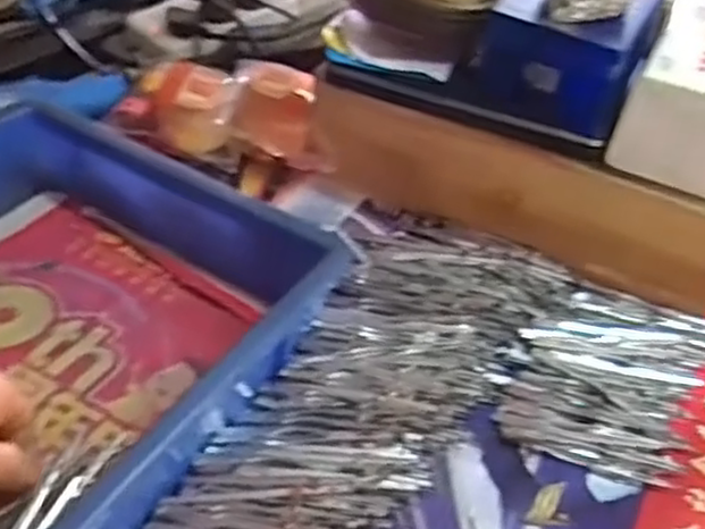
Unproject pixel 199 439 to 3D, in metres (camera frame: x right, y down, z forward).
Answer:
(-0.089, 0.102, 0.478)

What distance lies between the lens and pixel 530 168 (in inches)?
22.87

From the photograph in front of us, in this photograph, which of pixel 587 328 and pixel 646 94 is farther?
pixel 587 328

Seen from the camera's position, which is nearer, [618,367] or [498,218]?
[618,367]

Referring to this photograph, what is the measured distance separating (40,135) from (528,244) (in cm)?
38.2

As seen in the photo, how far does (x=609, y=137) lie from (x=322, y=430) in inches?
10.79

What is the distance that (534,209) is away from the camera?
0.593m

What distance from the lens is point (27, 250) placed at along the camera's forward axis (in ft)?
1.984

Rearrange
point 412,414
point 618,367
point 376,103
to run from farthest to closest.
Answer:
point 376,103 → point 618,367 → point 412,414

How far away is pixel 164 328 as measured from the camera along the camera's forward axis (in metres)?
0.552

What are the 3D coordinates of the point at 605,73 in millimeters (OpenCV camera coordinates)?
(161, -121, 493)

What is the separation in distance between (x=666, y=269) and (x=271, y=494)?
0.319m

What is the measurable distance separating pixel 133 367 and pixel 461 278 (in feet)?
0.770

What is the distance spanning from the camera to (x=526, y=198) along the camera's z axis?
59.1cm

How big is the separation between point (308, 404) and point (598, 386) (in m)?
0.194

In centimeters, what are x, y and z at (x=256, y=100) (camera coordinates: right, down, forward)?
(-7.7, -13.1, 64.6)

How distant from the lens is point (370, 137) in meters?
0.638

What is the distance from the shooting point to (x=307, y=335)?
0.536 m

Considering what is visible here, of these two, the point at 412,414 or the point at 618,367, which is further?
the point at 618,367

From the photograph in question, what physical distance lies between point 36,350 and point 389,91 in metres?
0.302

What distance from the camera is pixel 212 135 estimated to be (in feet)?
2.154

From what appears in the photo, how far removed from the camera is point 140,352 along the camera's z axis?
53.5 centimetres

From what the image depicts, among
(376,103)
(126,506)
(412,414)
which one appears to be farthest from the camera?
(376,103)
